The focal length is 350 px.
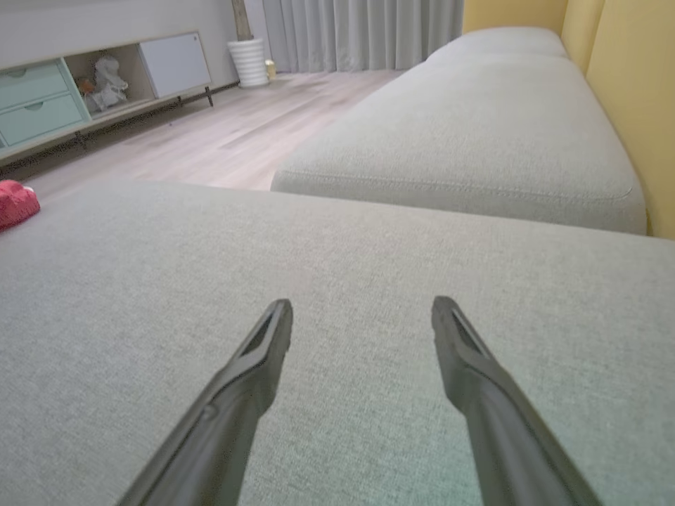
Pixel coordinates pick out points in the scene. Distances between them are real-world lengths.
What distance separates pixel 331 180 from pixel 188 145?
5.593 feet

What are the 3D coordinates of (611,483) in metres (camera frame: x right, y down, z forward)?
(0.105, 0.089, 0.117)

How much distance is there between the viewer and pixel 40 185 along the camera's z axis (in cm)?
173.6

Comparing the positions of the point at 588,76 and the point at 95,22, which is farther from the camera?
the point at 95,22

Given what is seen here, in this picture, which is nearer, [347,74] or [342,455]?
[342,455]

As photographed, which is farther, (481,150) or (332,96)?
(332,96)

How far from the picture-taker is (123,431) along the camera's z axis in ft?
0.549

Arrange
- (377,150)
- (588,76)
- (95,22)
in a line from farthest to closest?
(95,22)
(588,76)
(377,150)

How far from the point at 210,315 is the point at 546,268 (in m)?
0.230

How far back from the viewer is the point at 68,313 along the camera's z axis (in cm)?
25.1

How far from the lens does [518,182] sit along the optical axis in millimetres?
443

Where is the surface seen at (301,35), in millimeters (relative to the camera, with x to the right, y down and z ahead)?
(-357, -2216, 3703)

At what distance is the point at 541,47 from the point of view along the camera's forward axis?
137.0cm

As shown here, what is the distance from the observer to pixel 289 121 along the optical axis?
7.250 ft

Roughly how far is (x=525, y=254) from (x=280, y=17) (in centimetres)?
426.6

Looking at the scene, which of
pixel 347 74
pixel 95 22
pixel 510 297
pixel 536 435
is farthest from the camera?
pixel 347 74

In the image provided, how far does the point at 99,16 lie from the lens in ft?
7.611

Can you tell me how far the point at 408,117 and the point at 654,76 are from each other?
0.392 metres

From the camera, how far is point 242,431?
7.0 centimetres

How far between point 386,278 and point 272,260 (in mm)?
93

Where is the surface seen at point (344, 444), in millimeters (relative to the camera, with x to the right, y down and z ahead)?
(3, 84, 145)

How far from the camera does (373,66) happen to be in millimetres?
3558

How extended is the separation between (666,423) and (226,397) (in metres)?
0.182
